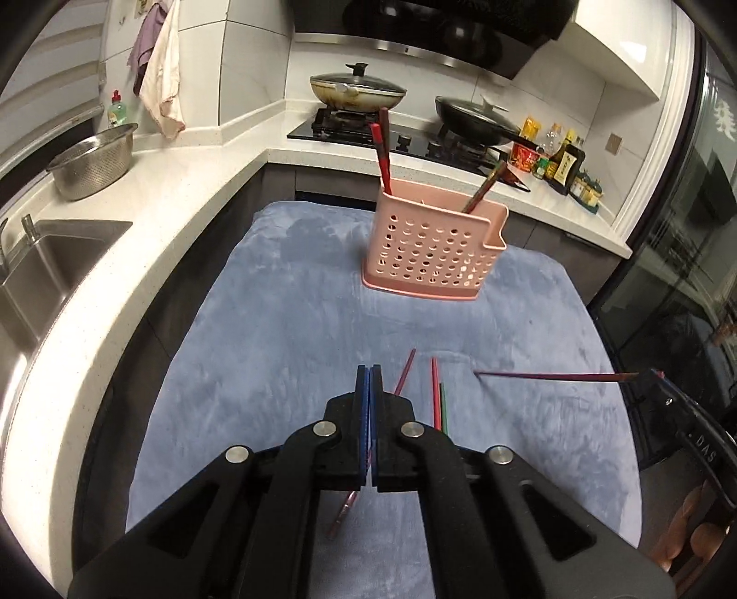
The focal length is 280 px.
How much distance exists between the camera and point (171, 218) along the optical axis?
1.137 ft

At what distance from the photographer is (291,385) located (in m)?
0.286

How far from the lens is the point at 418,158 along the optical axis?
710 millimetres

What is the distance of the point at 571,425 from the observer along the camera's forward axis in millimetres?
294

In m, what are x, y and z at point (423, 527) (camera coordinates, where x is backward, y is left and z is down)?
(-0.202, -0.051, 0.218)

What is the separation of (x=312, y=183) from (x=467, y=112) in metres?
0.533

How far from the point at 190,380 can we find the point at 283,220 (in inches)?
12.60

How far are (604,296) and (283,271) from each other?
1262 mm

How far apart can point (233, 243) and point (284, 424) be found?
1.530ft

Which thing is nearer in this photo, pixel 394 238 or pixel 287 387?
pixel 287 387

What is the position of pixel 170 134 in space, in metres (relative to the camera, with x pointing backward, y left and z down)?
(-0.523, 0.535, -0.443)

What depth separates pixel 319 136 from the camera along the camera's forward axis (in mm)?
695

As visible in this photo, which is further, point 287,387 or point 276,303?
point 276,303

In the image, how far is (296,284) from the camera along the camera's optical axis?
386mm

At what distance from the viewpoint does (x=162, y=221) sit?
1.107 ft

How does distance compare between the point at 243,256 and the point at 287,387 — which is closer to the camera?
the point at 287,387

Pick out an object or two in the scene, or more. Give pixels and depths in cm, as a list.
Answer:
- dark red chopstick (405, 370): 32.3 cm

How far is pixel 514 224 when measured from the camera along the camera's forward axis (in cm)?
75.0
